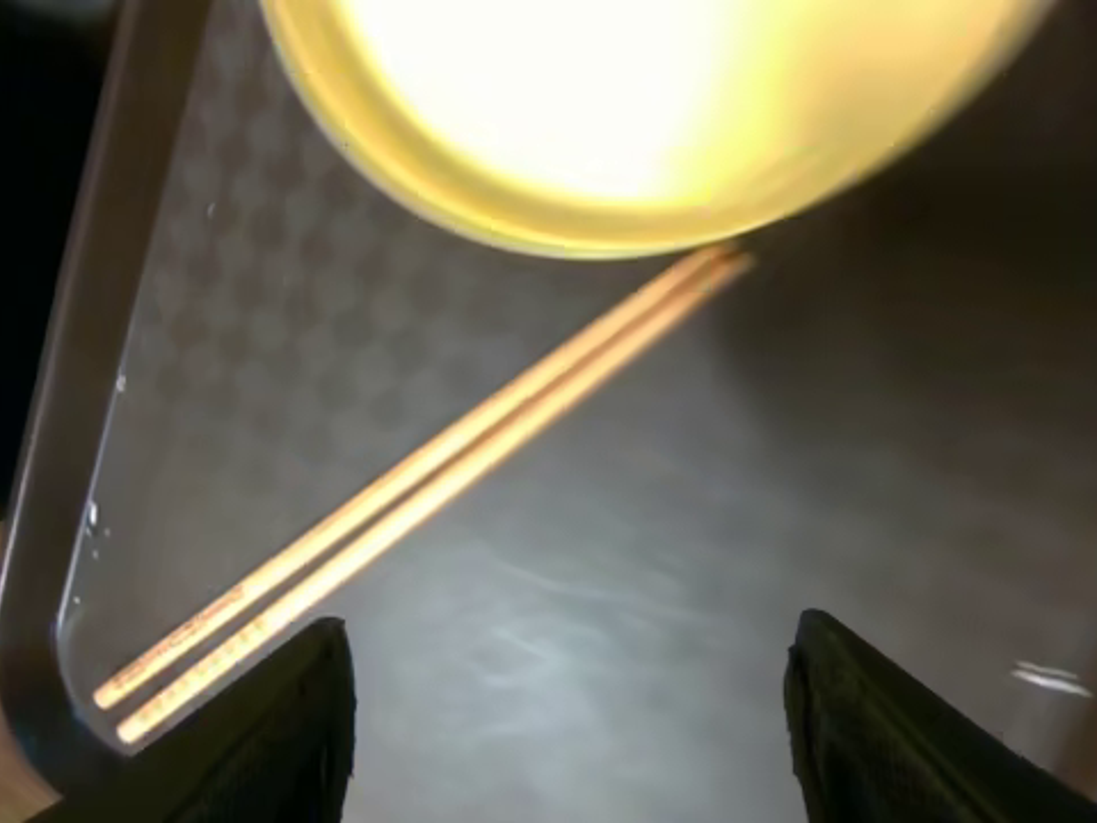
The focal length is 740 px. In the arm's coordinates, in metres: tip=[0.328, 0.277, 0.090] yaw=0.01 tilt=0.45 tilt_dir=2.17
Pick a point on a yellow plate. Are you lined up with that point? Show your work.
Yellow plate: pixel (631, 92)
Going straight down, the gripper lands at: (659, 523)
Gap right in the picture ≈ -0.007 m
Gap up in the picture ≈ 0.106 m
Picture right, in the arm's axes = (cos(yaw), sin(yaw)) = (cos(0.01), sin(0.01)) = (1.000, 0.010)
Picture up, in the arm's axes = (-sin(yaw), cos(yaw)) = (-0.010, 1.000)
Move = gap right · picture right + gap up · picture up = -0.007 · (1.000, 0.010) + 0.106 · (-0.010, 1.000) = (-0.008, 0.106) m
Goal = tip + move = (0.328, 0.277) + (-0.008, 0.106) = (0.320, 0.383) m
Length of the move = √((-0.008)² + 0.106²) = 0.106 m
Lined up (within 0.02 m)? 0.106 ≥ 0.02, so no
